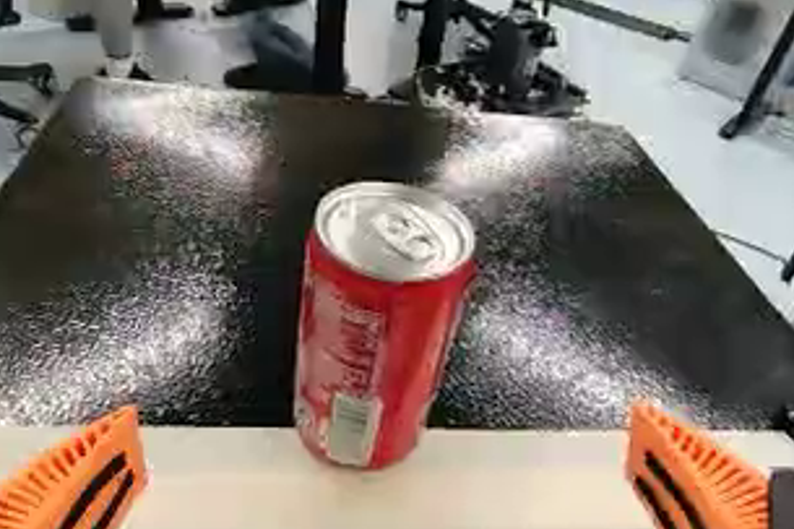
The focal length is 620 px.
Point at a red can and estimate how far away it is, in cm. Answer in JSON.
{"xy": [389, 254], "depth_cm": 19.5}
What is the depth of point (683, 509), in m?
0.15
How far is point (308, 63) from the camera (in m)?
2.70
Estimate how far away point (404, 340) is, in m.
0.20
